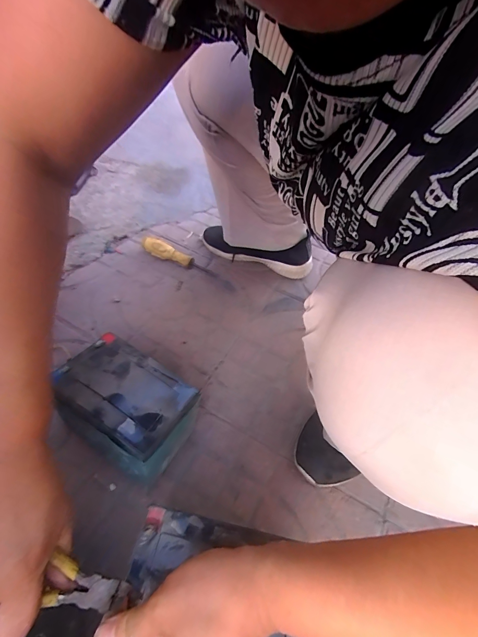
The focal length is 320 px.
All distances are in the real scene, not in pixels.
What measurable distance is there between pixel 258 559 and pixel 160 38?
332 mm

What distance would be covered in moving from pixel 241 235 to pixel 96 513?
491 mm

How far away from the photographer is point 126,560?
34.5cm

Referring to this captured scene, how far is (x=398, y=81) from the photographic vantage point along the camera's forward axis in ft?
0.387

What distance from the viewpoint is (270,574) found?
0.664 ft

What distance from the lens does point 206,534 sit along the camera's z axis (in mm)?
287

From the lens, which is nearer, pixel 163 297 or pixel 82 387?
pixel 82 387

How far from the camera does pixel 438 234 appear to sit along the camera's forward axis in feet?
0.368

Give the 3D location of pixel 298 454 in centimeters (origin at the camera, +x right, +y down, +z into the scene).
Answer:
(8.0, 18.2, 42.4)

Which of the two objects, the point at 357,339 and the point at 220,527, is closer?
the point at 357,339

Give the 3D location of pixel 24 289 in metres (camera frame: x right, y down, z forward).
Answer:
(-0.145, -0.020, 0.214)

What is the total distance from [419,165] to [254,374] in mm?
443

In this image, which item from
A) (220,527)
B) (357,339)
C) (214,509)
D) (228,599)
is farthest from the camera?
(214,509)

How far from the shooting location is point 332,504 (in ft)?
1.348

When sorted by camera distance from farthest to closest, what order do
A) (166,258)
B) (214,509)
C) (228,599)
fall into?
(166,258) > (214,509) > (228,599)

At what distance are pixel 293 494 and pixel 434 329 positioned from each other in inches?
14.56

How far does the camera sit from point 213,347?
21.74 inches

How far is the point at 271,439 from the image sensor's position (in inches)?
17.71

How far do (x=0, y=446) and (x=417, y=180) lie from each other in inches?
11.15

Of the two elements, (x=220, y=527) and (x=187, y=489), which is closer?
(x=220, y=527)

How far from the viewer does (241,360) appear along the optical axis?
54.3 cm

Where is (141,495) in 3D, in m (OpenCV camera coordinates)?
(-0.120, 0.217, 0.388)

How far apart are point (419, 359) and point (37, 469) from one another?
259mm
